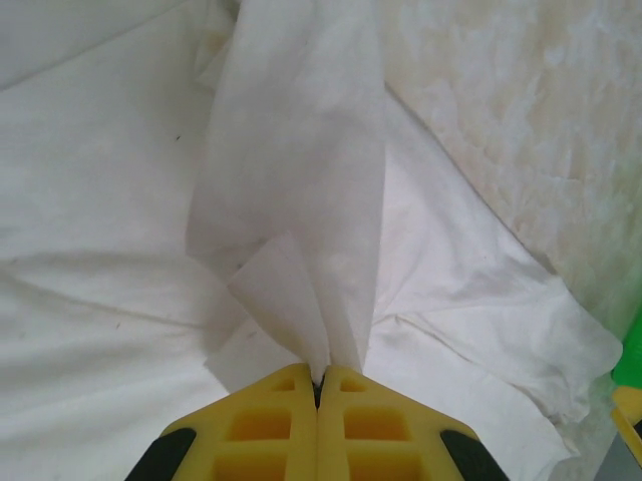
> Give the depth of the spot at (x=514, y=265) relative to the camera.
29.5 centimetres.
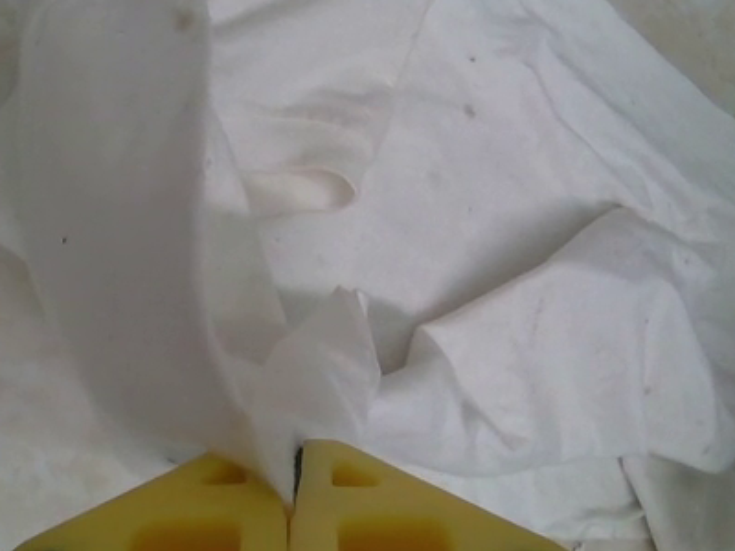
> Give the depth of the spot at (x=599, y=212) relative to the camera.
41.3 centimetres.
